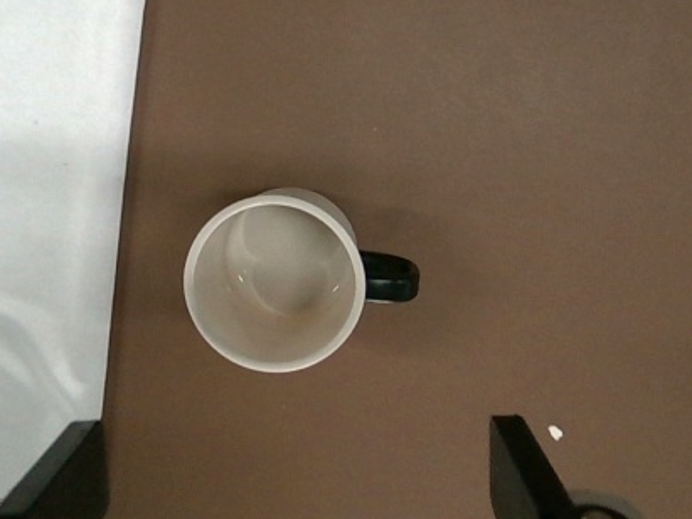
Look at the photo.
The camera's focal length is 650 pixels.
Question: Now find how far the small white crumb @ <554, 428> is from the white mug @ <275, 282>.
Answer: 21.0 centimetres

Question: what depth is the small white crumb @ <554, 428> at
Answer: 43.2 centimetres

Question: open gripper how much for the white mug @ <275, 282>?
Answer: 9.8 centimetres

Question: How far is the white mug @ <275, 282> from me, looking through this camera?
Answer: 42.7 centimetres

